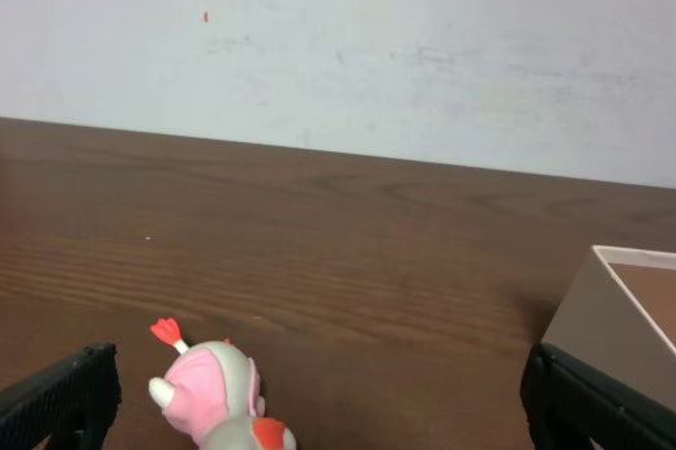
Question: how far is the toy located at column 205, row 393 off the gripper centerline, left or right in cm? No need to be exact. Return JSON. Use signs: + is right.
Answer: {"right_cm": -6}

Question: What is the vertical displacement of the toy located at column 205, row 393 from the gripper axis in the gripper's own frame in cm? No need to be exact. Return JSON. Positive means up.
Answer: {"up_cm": -11}

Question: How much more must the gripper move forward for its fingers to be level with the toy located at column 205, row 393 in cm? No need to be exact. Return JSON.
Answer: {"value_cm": 9}

